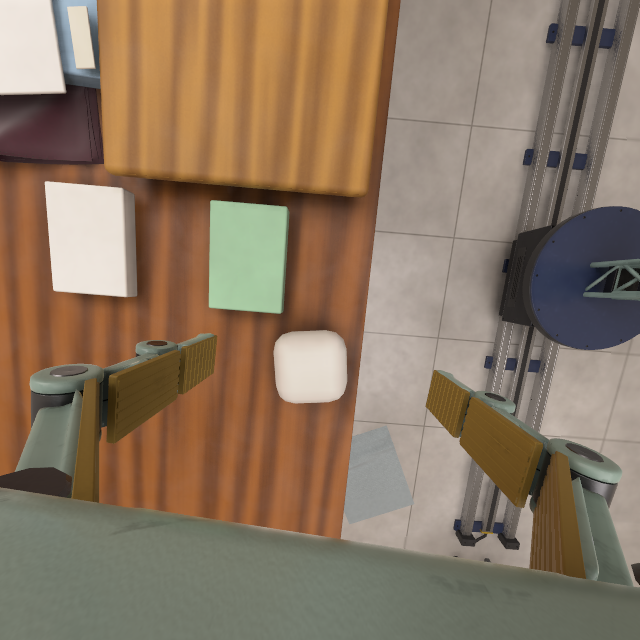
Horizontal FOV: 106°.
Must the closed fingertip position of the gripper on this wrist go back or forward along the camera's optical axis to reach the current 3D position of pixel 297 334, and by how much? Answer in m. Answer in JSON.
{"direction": "forward", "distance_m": 0.119}

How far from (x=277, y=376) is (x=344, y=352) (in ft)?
0.308

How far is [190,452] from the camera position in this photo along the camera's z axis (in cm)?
38.0

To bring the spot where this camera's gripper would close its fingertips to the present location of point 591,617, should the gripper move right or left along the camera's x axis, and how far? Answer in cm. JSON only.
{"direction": "right", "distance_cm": 2.4}

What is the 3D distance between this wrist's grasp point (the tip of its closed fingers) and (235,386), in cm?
22.2

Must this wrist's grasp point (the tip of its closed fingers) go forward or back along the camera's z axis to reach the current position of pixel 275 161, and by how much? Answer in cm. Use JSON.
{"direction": "forward", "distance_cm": 8.6}

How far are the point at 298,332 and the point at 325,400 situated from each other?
0.097 m

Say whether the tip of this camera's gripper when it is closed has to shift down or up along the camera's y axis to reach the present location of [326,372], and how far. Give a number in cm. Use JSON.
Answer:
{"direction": "down", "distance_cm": 2.5}

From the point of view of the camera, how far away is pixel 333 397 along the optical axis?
1.028ft

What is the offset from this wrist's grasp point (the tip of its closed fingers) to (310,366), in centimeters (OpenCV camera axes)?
(-1.4, 1.7, 10.6)

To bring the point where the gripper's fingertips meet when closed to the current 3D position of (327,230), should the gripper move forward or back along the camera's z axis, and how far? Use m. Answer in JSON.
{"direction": "forward", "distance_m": 0.135}

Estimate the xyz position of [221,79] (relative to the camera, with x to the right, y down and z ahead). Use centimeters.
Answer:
(-11.1, -27.1, 26.9)

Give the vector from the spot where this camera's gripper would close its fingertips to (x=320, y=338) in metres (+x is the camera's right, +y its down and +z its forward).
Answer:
(-0.002, -0.018, 0.111)

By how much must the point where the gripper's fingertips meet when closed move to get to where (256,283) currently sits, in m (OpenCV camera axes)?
(-0.087, -0.091, 0.124)

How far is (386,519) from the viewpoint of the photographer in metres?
1.261

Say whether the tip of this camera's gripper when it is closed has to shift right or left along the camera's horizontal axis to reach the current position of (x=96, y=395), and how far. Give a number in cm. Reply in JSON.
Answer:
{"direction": "left", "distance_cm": 8.3}

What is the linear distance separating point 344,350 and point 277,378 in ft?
0.315

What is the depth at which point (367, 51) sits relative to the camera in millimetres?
265

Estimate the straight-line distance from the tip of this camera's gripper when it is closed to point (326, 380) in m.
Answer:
0.115

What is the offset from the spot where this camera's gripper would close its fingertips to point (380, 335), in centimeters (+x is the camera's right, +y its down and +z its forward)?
(28.1, 3.1, 92.1)
